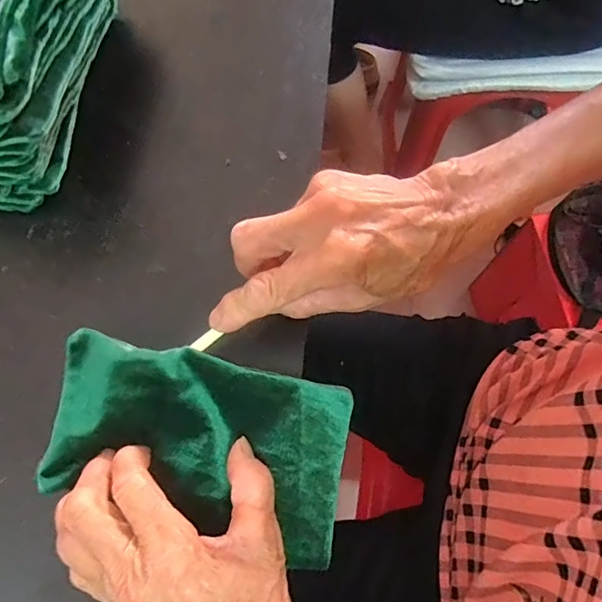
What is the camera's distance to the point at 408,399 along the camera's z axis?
51.9 centimetres

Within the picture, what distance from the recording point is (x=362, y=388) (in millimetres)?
525

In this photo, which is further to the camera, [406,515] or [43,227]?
[406,515]

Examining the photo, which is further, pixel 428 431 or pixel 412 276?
pixel 428 431

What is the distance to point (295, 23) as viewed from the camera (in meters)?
0.380

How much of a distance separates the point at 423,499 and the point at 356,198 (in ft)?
1.185

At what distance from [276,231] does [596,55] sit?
67.4 centimetres

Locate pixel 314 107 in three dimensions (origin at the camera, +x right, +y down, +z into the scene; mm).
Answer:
(9, -134, 349)

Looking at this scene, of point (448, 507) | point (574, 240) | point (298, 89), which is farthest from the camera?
point (574, 240)

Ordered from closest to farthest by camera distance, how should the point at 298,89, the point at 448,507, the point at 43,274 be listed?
the point at 43,274 → the point at 298,89 → the point at 448,507

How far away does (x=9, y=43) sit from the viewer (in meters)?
0.268

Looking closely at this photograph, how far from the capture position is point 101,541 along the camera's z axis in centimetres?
22.7

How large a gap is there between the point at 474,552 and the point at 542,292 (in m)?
0.583

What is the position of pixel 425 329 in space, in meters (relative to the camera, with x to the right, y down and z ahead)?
(0.132, 0.030, 0.530)

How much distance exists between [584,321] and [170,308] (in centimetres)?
62.2

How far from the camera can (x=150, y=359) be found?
270 millimetres

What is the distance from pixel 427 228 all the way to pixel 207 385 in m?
0.146

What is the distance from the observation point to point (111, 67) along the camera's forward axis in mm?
369

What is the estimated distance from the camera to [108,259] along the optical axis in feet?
1.068

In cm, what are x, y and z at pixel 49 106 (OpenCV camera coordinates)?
(-14.3, -11.1, 28.7)

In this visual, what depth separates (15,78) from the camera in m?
0.267

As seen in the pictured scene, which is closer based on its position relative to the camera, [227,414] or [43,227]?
[227,414]
